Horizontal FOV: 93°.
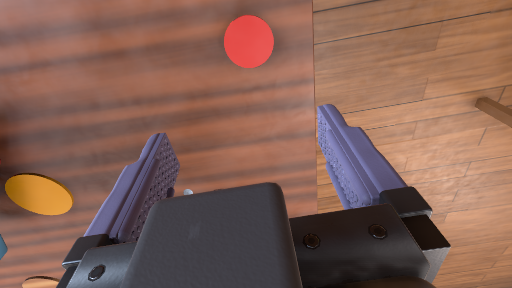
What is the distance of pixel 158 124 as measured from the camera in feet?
1.167

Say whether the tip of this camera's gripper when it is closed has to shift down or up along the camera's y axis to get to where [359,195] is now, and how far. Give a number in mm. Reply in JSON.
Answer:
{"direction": "down", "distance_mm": 24}

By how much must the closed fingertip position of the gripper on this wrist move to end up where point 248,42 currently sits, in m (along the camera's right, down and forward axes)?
(-0.002, -0.118, 0.134)

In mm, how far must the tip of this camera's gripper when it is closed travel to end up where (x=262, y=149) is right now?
235

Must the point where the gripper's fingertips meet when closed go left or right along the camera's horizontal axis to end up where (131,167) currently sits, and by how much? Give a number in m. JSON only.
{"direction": "left", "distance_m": 0.057}

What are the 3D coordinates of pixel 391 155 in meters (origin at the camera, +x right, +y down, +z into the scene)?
(0.843, 0.072, 1.507)

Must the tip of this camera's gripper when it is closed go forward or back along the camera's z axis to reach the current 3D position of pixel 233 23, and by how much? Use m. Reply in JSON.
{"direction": "forward", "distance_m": 0.122}

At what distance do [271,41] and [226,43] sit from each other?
0.178ft

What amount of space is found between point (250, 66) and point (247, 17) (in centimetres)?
5.6

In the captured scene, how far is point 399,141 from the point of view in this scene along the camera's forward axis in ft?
4.748

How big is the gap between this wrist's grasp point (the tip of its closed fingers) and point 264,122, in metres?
0.208

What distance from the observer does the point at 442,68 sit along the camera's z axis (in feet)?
3.935

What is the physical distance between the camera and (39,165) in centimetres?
38.7

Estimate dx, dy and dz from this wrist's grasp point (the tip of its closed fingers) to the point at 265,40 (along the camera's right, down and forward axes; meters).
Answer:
(0.019, -0.120, 0.134)

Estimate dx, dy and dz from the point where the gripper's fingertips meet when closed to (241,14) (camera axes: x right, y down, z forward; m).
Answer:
(-0.009, -0.145, 0.121)

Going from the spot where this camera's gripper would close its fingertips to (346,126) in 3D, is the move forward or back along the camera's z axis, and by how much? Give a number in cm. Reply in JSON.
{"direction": "back", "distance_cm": 3.4}

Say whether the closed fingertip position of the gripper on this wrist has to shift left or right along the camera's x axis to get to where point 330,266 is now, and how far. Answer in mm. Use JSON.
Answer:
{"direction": "right", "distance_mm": 26}

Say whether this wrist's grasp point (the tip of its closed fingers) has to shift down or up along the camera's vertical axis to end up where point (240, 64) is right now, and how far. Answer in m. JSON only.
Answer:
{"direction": "up", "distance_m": 0.096}

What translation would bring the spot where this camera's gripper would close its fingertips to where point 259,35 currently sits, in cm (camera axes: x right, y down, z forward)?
(1.2, -12.5, 13.1)

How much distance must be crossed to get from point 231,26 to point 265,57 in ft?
0.177
